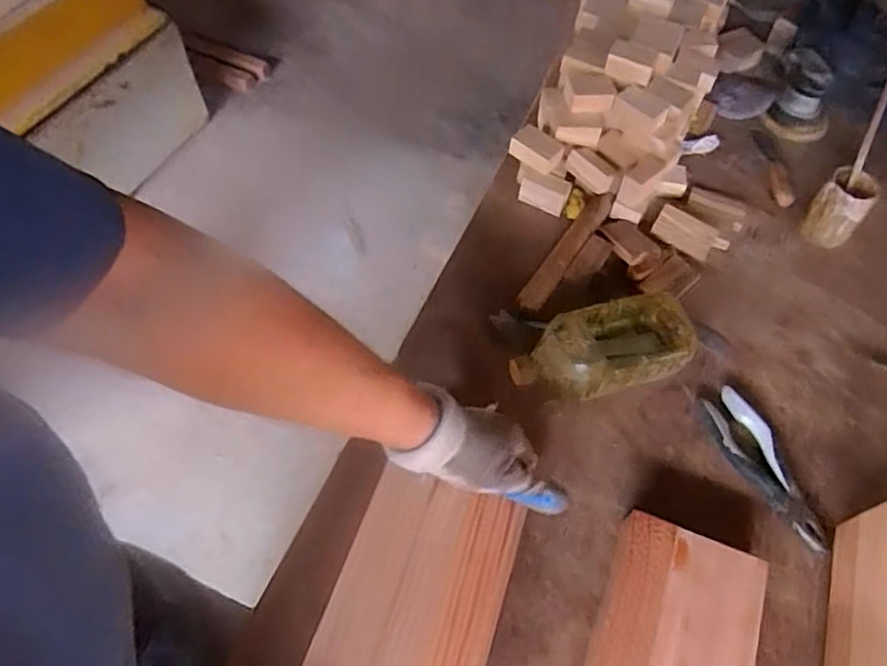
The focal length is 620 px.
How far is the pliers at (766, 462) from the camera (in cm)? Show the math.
Opposite edges: (720, 387), (820, 554)
True size across the view ≈ 21.6 cm
Size in pixels = √((820 - 720)² + (554 - 387)²) = 195 px
Depth = focal length × true size / size in pixels = 620 × 21.6 / 195 = 68.7 cm
